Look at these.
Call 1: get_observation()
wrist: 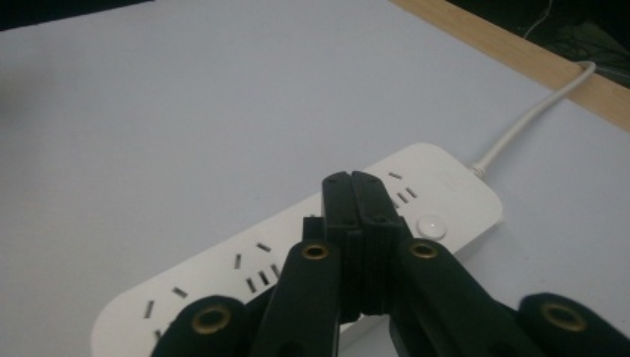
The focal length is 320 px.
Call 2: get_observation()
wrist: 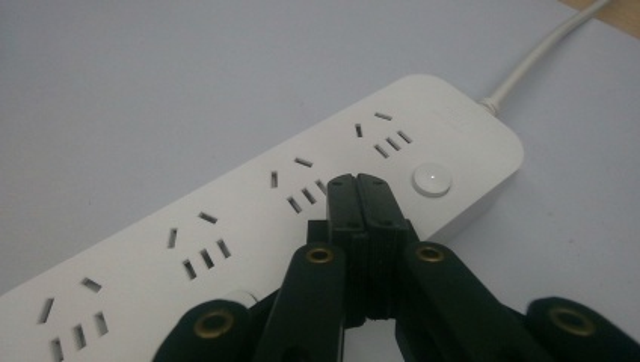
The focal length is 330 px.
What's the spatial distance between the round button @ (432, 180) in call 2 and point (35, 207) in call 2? 188 mm
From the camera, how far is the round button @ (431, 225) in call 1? 165 mm
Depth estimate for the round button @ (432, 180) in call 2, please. 125 mm
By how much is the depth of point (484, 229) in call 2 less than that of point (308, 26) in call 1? 219 mm
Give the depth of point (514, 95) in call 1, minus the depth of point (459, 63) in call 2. 69 mm
